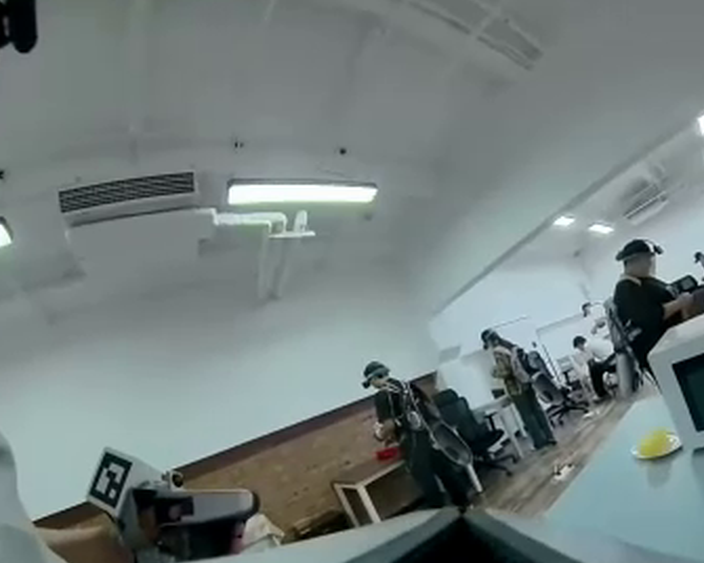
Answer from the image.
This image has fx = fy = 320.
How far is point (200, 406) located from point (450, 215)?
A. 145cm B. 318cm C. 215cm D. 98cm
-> B
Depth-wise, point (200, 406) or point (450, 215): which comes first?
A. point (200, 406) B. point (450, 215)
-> A
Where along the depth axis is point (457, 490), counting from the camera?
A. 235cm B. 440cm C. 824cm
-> A
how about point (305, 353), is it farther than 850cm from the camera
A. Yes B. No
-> B
